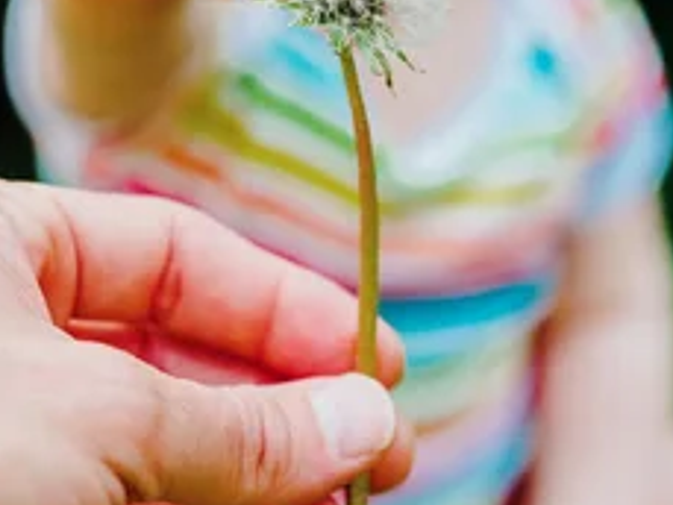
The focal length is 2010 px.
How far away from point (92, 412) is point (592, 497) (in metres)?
0.61

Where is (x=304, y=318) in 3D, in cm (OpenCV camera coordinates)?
(-2, 3, 101)

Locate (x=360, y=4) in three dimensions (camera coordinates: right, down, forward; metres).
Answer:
(0.01, -0.10, 0.77)

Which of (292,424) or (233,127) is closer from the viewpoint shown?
(292,424)

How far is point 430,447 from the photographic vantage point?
131 cm

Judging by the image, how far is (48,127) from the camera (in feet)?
4.08

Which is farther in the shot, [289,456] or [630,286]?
[630,286]

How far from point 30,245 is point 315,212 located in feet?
1.11

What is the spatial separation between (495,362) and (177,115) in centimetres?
28

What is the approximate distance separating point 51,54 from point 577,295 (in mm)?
429

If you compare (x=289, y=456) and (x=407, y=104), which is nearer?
(x=289, y=456)

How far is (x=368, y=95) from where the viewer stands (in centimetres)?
130

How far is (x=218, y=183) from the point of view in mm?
1240

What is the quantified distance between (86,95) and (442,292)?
27 cm

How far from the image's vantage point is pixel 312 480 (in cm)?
88

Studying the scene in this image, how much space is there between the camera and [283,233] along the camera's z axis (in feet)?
4.11

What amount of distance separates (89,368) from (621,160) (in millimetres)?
645

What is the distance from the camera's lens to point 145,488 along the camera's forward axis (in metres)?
0.82

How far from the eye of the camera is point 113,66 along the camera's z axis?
3.72ft

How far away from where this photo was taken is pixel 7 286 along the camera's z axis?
33.6 inches

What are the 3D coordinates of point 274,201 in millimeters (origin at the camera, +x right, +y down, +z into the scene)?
(-38, -32, 1247)
